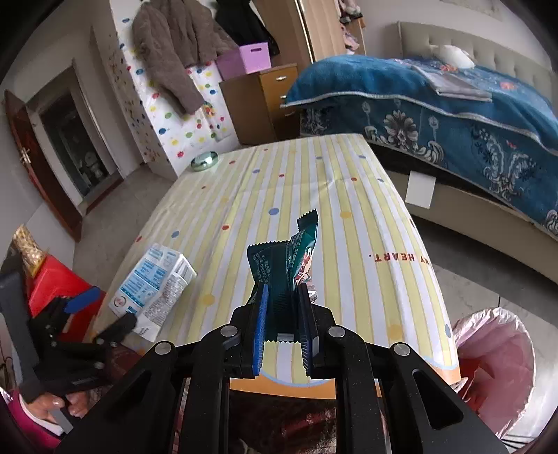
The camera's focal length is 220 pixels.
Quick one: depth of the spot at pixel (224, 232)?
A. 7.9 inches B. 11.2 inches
B.
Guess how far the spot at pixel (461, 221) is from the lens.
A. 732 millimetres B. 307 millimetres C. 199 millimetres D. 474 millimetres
D.
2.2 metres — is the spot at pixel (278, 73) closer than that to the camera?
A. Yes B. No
A.
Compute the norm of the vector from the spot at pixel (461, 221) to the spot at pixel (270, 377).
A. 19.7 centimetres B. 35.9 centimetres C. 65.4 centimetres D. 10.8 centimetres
C.
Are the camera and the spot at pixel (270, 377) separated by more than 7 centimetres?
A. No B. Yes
B.
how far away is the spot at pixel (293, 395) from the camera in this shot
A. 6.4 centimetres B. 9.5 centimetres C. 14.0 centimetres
C.
